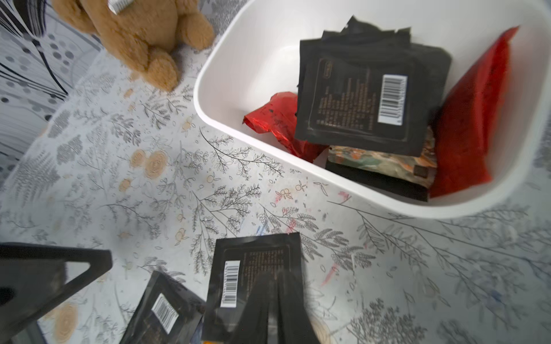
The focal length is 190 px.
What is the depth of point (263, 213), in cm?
20.1
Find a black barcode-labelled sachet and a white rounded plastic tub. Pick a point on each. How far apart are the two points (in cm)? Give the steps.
Black barcode-labelled sachet: at (395, 82), depth: about 13.9 cm
White rounded plastic tub: at (251, 66), depth: about 24.0 cm
Gap in the image plane: about 13.1 cm
Depth gap = 24.0 - 13.9 = 10.1 cm
Straight-line distance = sqrt(gap in the image plane^2 + depth gap^2) = sqrt(13.1^2 + 10.1^2) = 16.5 cm
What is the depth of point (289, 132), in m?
0.177
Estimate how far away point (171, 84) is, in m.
0.299
